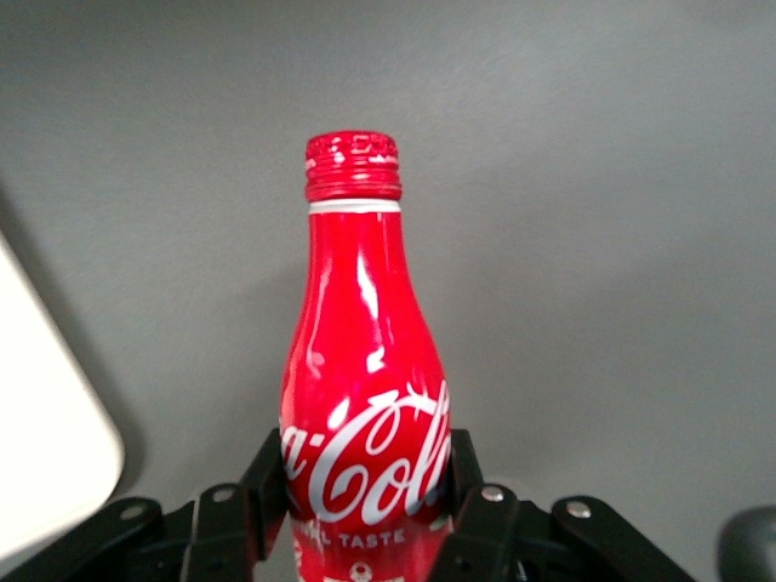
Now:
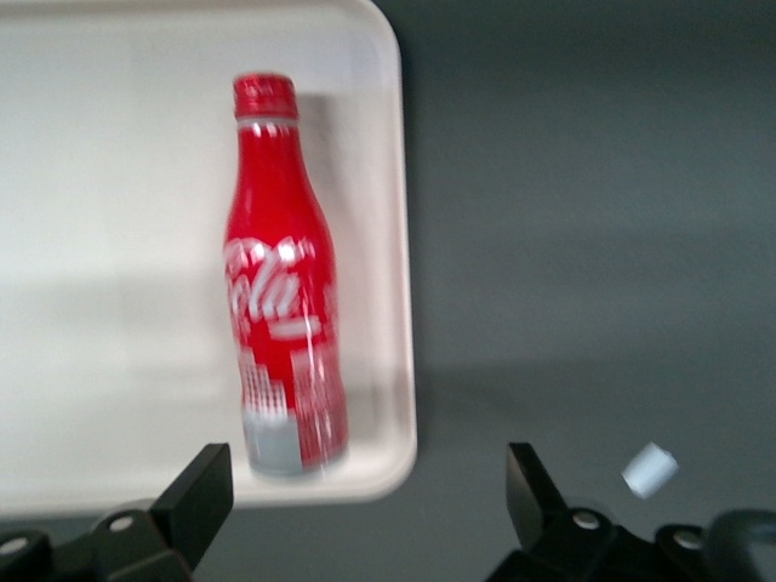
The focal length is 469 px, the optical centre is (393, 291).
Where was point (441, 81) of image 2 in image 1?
out of view
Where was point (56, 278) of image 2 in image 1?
out of view
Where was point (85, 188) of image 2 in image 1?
out of view
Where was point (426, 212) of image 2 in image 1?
[32, 224]
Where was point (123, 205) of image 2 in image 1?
out of view
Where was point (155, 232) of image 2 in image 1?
out of view
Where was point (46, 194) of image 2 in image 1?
out of view
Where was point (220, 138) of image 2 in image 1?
out of view
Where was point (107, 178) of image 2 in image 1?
out of view
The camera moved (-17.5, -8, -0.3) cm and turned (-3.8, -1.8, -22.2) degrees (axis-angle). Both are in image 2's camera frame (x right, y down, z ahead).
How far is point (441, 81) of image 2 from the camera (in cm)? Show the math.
Match in image 1: out of view, so can't triangulate
Depth ≈ 24.3 cm
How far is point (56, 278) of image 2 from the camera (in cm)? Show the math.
Match in image 1: out of view, so can't triangulate
Depth ≈ 25.5 cm
